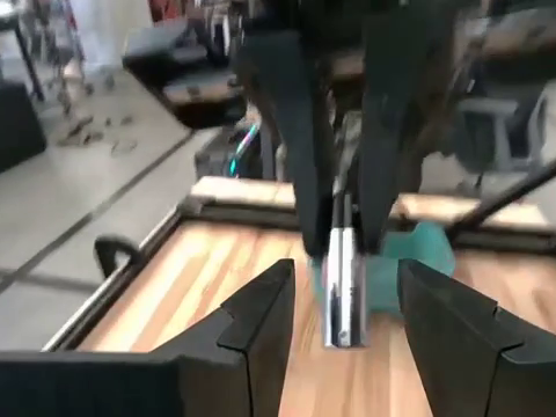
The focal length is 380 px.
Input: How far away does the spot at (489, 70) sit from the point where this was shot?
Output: 6.0 inches.
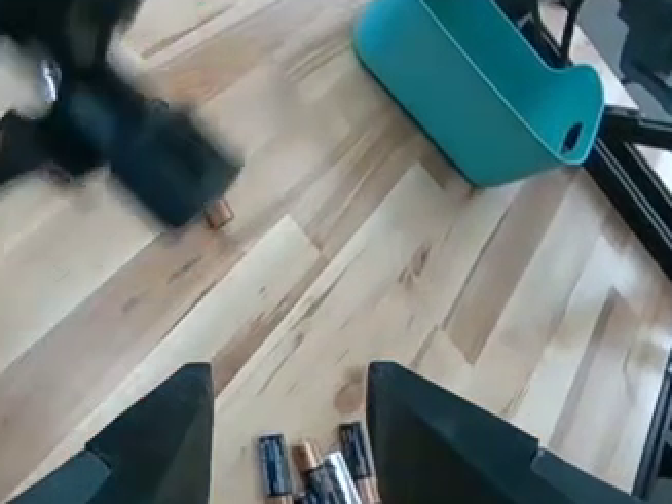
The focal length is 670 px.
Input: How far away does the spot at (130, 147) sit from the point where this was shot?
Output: 7.5 inches.
